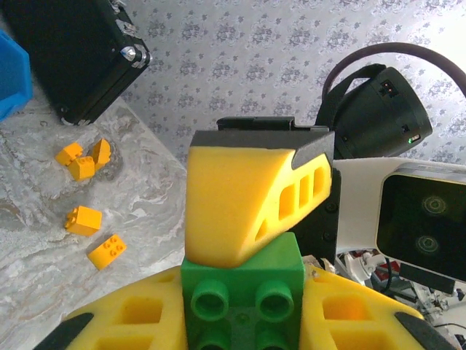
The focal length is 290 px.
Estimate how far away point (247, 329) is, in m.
0.07
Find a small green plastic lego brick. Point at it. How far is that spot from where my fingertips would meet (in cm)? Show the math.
Where the fingertips would meet: pixel (240, 283), depth ≈ 9.3 cm
Small green plastic lego brick: pixel (242, 280), depth ≈ 7.0 cm
Ahead = object depth - fingertip depth = 7.0 - 9.3 = -2.3 cm
Right of the fingertips ≈ 0.0 cm
Down from the fingertips ≈ -0.9 cm
Distance = sqrt(ahead^2 + right^2 + down^2) = sqrt((-2.3)^2 + 0.0^2 + (-0.9)^2) = 2.5 cm
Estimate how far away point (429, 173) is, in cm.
12.6
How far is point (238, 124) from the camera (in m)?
0.15
